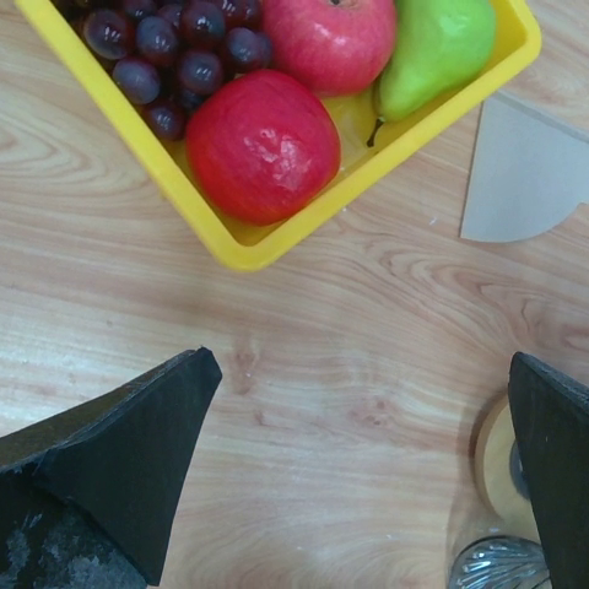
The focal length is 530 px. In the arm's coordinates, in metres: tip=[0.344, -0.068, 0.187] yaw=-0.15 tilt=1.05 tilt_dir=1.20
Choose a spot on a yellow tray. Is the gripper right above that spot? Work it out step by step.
Yellow tray: pixel (230, 239)
Where the gripper would land: (250, 359)
Offset right in the picture: about -0.022 m
Offset up in the picture: about 0.057 m
Picture right, in the arm's axes = (cos(yaw), sin(yaw)) = (cos(-0.15), sin(-0.15)) = (0.989, -0.149)
Picture up, in the arm's axes = (-sin(yaw), cos(yaw)) = (0.149, 0.989)
Move = offset right * picture right + offset up * picture up = -0.022 * (0.989, -0.149) + 0.057 * (0.149, 0.989) = (-0.013, 0.060) m
Target = tip + move = (0.344, -0.068) + (-0.013, 0.060) = (0.331, -0.008) m
Distance to move = sqrt((-0.013)^2 + 0.060^2) = 0.061 m
Lined up (within 0.02 m)? 0.061 >= 0.02, so no
